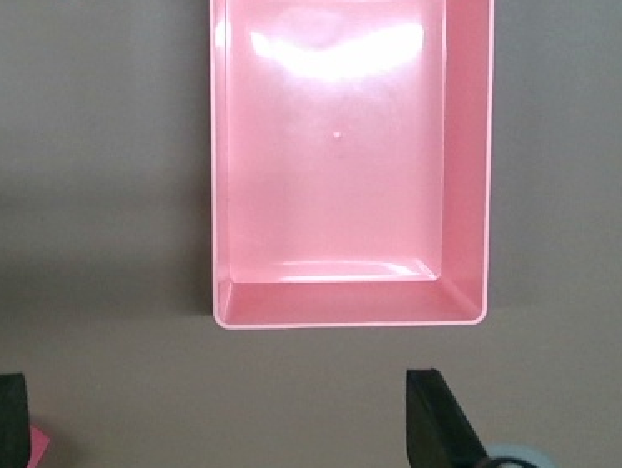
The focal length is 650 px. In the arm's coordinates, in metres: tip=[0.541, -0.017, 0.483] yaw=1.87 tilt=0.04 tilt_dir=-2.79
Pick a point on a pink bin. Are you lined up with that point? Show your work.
Pink bin: pixel (218, 145)
Spot straight below the gripper: (246, 170)
Error right in the picture ≈ -0.023 m
Error up in the picture ≈ 0.029 m
Picture right, in the arm's axes = (cos(yaw), sin(yaw)) = (cos(1.87), sin(1.87)) = (-0.295, 0.956)
Picture up, in the arm's axes = (-sin(yaw), cos(yaw)) = (-0.956, -0.295)
Move = error right · picture right + error up · picture up = -0.023 · (-0.295, 0.956) + 0.029 · (-0.956, -0.295) = (-0.021, -0.031) m
New position = tip + move = (0.541, -0.017) + (-0.021, -0.031) = (0.520, -0.048) m
Distance to move = √((-0.021)² + (-0.031)²) = 0.037 m
Lined up (within 0.02 m)? 0.037 ≥ 0.02, so no
